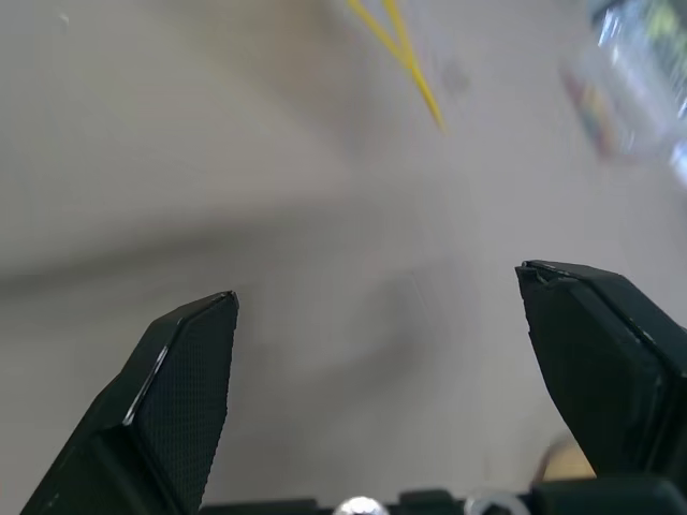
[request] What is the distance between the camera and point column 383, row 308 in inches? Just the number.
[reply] 5.3
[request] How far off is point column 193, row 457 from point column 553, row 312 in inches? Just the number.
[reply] 2.8
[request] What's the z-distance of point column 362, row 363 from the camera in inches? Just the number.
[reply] 4.7
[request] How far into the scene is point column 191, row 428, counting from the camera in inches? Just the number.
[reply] 3.0
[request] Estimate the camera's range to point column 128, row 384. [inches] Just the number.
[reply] 2.5
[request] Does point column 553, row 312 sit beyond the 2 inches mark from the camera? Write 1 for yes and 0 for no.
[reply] 1
